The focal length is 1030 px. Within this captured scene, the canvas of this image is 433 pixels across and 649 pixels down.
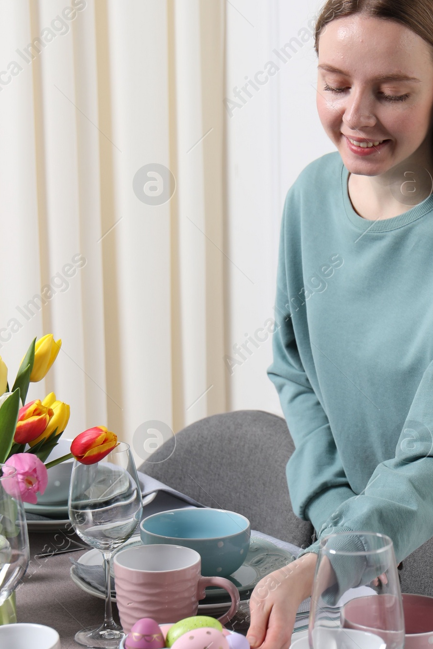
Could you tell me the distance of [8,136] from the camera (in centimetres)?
270

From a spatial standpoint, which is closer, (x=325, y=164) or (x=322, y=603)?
(x=322, y=603)

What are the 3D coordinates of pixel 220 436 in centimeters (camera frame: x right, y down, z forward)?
(1, 21, 192)

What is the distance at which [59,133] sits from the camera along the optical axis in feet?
9.13

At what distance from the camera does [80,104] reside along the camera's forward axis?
2856 millimetres

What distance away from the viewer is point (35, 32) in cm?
275

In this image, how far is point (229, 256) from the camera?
3.21 m

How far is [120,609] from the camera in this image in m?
1.05

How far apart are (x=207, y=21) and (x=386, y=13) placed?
186cm

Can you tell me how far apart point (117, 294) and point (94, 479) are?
6.34 ft

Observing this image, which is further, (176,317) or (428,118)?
(176,317)

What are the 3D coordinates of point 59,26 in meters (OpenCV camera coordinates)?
(-0.42, -0.79, 2.77)

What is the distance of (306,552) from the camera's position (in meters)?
1.10

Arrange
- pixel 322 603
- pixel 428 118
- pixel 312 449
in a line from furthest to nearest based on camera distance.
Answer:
pixel 312 449 → pixel 428 118 → pixel 322 603

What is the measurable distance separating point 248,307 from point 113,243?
18.3 inches

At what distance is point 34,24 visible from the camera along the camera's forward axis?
2751 mm

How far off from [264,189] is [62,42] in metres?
0.70

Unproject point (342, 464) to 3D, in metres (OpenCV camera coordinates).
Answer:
(0.20, 0.22, 1.59)

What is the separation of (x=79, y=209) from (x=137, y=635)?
2012 millimetres

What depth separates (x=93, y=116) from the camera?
2875mm

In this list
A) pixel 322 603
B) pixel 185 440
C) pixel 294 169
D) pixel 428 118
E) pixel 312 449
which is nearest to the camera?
pixel 322 603

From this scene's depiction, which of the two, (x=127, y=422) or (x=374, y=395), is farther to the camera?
(x=127, y=422)

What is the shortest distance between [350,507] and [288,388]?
0.64m
